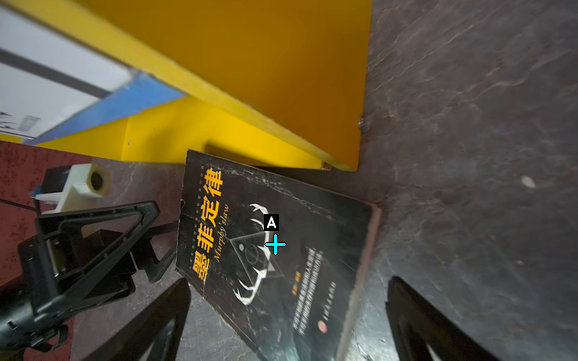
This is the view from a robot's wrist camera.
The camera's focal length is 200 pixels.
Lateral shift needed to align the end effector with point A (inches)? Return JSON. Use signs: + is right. {"right_in": -0.3}
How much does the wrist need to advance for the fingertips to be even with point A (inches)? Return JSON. {"result_in": 2.6}
